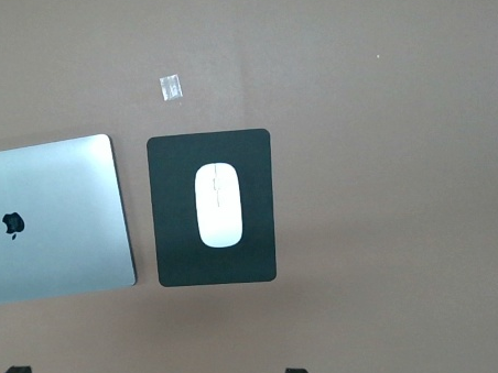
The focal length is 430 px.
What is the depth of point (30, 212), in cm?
57.8
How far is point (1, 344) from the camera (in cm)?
62.7
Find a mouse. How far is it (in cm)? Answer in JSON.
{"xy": [218, 201], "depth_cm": 57.1}
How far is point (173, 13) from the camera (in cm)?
53.6
